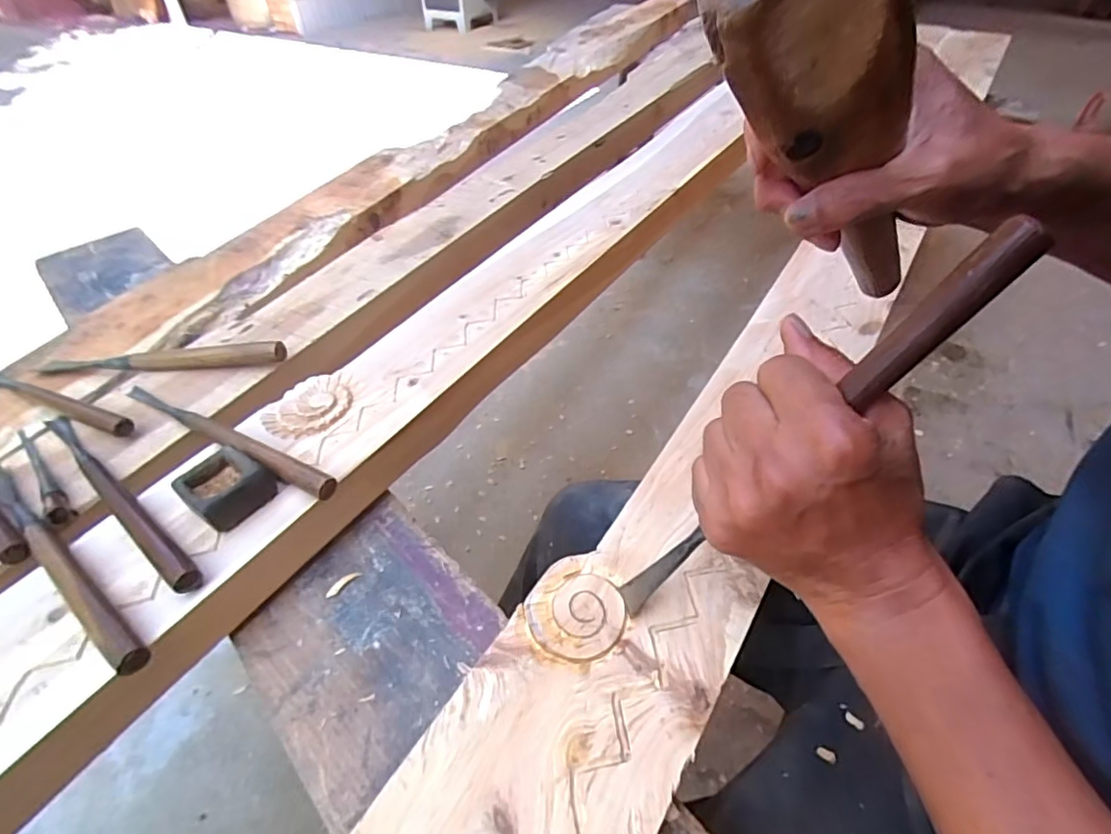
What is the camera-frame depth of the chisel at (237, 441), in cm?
43.2
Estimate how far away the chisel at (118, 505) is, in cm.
40.0
